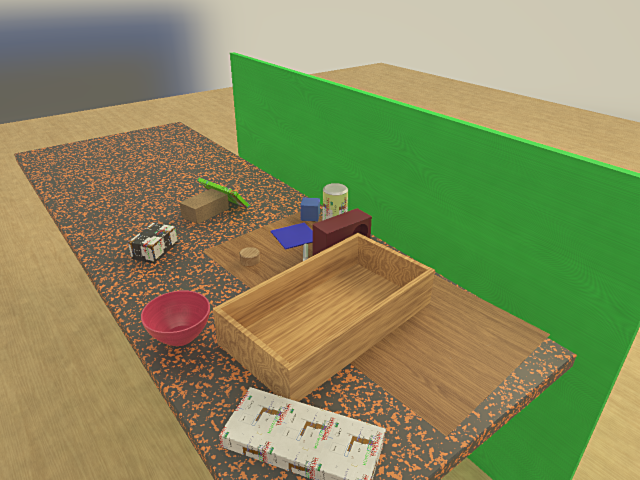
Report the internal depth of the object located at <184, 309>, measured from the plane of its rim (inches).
2.1
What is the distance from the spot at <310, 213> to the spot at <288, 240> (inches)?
4.3
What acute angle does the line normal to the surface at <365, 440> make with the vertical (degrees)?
0
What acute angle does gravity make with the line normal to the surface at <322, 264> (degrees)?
90
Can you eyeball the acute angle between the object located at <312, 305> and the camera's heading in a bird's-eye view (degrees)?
45
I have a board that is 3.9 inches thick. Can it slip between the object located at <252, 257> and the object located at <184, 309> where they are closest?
yep
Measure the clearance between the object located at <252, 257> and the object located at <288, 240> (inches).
2.5
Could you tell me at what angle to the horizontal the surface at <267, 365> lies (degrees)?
90
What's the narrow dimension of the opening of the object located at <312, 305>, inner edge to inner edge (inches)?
6.5
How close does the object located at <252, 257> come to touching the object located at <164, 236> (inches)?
6.5
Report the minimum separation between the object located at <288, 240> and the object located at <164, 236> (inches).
8.2
